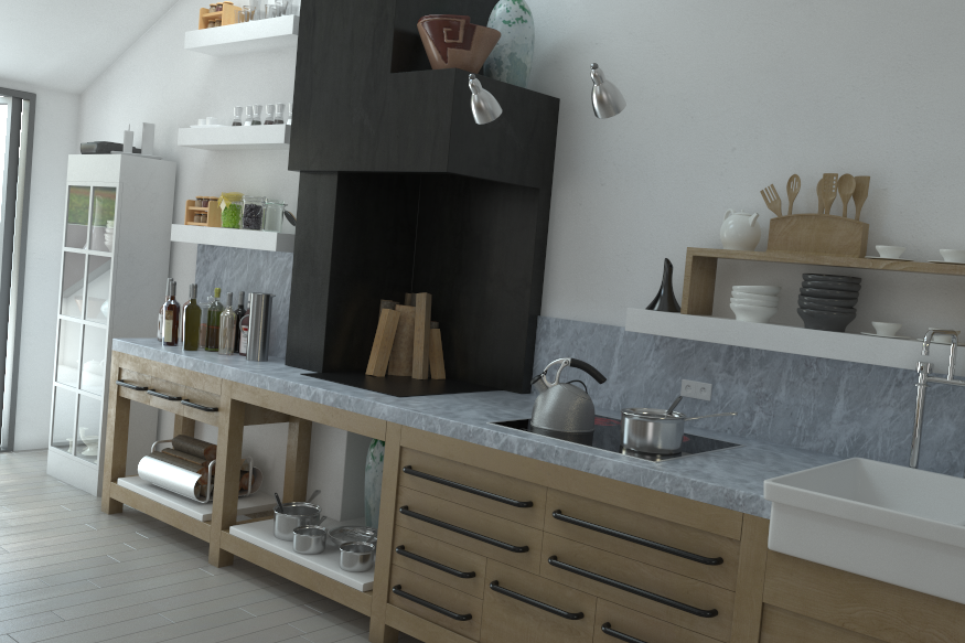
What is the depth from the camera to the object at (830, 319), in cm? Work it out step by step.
Edges: (796, 311), (856, 314)
Physical size parallel to the image plane ~ 21.8 cm
Size in the image = sqrt((856 - 796)**2 + (314 - 311)**2) = 60 px
Focal length ~ 980 px
Distance = focal length * physical size / size in the image = 980 * 21.8 / 60 = 356.1 cm
